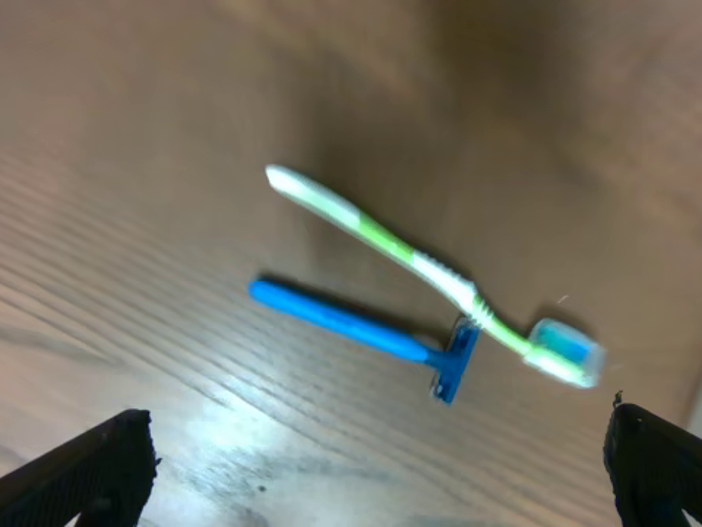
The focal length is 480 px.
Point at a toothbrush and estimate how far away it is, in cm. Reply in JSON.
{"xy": [290, 183], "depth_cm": 23.3}
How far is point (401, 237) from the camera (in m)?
0.243
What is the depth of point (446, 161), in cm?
24.4
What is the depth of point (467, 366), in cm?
24.7
